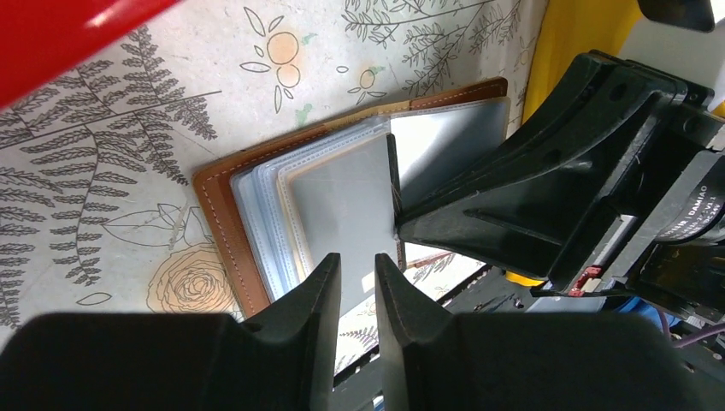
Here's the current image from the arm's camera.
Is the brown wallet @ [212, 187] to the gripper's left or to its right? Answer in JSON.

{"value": "left"}

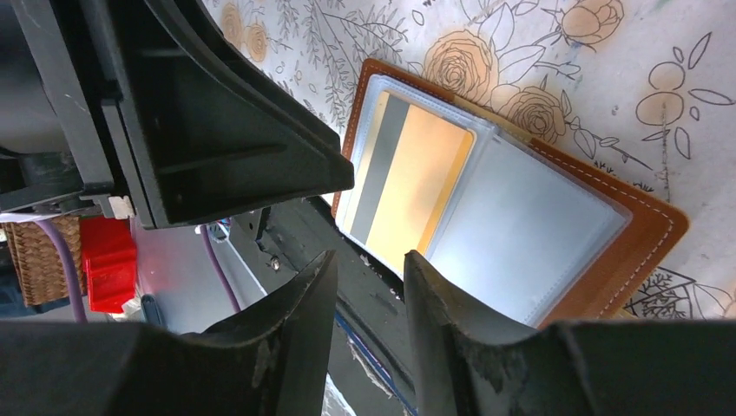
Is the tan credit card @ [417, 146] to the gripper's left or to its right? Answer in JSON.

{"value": "right"}

